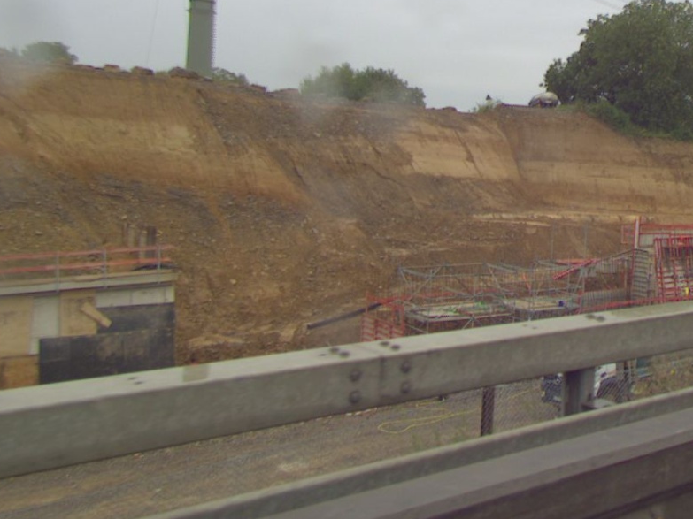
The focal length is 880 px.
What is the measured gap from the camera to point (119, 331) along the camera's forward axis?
122ft

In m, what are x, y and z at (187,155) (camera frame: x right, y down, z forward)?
(-9.93, -6.52, 58.89)

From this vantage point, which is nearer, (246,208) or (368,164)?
(246,208)

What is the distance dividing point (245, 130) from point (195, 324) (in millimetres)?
19735

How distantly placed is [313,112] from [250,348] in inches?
1213

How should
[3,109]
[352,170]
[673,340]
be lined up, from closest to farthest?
[673,340] → [3,109] → [352,170]

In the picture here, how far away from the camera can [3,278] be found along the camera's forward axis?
123 feet

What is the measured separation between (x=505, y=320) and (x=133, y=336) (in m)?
23.1

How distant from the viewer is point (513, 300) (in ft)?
149

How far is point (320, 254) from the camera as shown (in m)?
56.3

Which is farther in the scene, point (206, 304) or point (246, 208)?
point (246, 208)

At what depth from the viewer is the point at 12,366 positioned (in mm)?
35399

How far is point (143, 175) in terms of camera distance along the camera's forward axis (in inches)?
2217

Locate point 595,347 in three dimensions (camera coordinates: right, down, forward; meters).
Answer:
(8.86, 3.09, 30.73)

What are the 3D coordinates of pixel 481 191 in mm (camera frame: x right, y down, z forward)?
(11286, -5367, 72449)

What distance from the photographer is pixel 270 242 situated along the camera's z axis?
54.9 metres

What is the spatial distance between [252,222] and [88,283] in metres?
20.5

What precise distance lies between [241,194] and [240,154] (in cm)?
421

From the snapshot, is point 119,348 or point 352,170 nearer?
point 119,348

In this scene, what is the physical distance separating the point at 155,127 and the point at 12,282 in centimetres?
2627

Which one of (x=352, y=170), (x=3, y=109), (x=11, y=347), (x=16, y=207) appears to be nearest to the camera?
(x=11, y=347)

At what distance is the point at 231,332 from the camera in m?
47.5

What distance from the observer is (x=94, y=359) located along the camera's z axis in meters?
36.7
